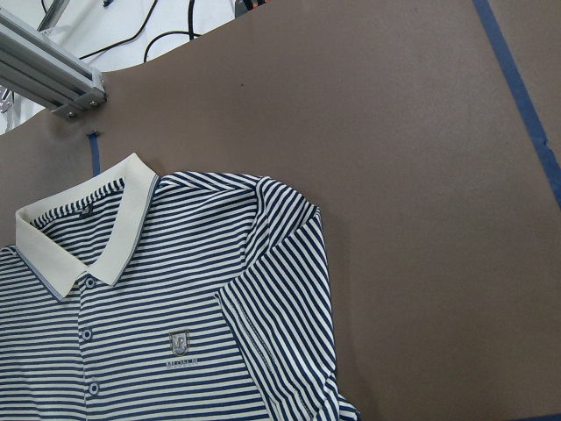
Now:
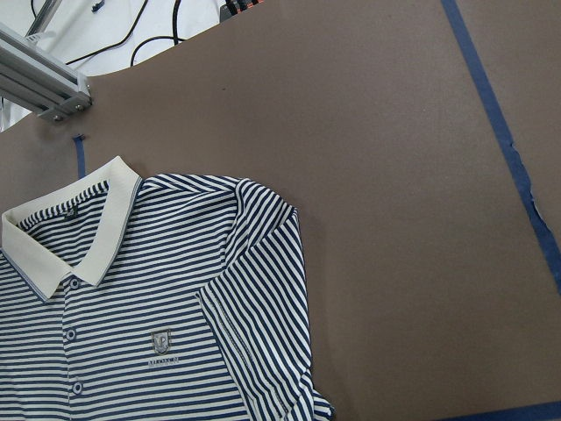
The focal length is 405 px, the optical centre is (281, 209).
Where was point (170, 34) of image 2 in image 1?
[185, 29]
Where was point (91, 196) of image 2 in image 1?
[107, 193]
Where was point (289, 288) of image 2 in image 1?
[312, 289]
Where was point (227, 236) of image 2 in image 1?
[247, 235]
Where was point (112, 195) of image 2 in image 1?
[128, 193]
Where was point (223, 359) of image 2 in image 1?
[243, 361]
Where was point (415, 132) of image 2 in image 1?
[443, 130]
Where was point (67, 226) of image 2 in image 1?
[82, 224]
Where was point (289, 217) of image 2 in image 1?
[312, 217]
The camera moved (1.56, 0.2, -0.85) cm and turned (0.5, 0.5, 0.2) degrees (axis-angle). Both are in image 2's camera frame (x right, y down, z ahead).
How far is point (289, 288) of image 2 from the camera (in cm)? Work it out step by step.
Same point in image 1: (312, 289)
Lens distortion: small
With the camera's turn undone = (312, 289) rotated by (-0.5, -0.5, -0.2) degrees = (309, 293)
Parallax in x = 309 - 289 = 20 px
Pixels from centre = 309 - 281 = 28 px
Depth = (focal length * move right - pixels from centre * move ahead) / parallax = (405 * 1.56 - 28 * (-0.85)) / 20 = (631.8 - (-23.8)) / 20 = 655.6 / 20 = 32.8 cm
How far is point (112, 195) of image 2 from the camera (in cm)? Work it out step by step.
Same point in image 1: (128, 193)
Lens distortion: small
With the camera's turn undone = (128, 193) rotated by (-0.5, -0.5, -0.2) degrees = (124, 197)
Parallax in x = 124 - 112 = 12 px
Pixels from centre = 124 - 281 = -157 px
Depth = (focal length * move right - pixels from centre * move ahead) / parallax = (405 * 1.56 - (-157) * (-0.85)) / 12 = (631.8 - 133.45) / 12 = 498.35 / 12 = 41.5 cm
